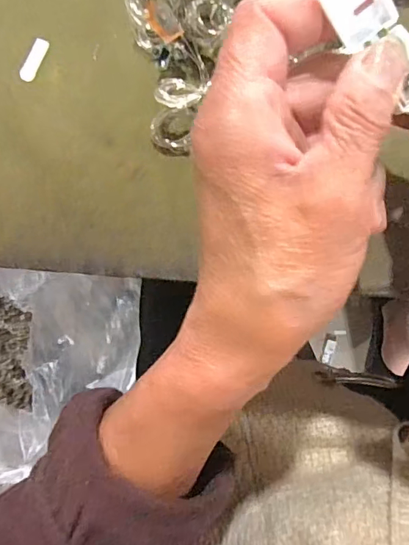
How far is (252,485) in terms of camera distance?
0.35 metres

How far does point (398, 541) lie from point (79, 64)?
1.007 ft

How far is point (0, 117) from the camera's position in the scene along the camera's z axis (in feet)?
0.80

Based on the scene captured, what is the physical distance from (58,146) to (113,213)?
0.150 ft

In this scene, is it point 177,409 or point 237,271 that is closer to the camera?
point 237,271

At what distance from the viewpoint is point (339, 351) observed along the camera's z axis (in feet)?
2.89

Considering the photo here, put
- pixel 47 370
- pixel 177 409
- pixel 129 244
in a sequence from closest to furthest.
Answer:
pixel 177 409
pixel 129 244
pixel 47 370

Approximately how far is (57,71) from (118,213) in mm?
83

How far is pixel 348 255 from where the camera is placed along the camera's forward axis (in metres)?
0.14

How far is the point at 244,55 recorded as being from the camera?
0.466ft

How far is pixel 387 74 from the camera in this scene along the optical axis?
14.6cm

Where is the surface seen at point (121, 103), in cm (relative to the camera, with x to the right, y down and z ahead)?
(-4.1, -8.5, 23.0)

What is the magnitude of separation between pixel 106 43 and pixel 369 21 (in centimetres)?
13.9

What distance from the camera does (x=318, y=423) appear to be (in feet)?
1.10

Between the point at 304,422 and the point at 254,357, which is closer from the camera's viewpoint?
the point at 254,357

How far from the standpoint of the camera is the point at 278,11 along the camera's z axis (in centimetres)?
14.4

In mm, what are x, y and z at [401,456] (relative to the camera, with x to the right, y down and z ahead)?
(131, 121, 313)

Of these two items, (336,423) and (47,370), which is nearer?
(336,423)

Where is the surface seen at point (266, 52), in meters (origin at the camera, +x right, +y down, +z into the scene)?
(0.020, -0.071, 0.144)

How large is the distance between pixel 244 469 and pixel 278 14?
303 mm

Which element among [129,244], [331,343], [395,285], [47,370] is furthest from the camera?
[331,343]

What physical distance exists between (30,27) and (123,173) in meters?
0.09

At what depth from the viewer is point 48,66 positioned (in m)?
0.24
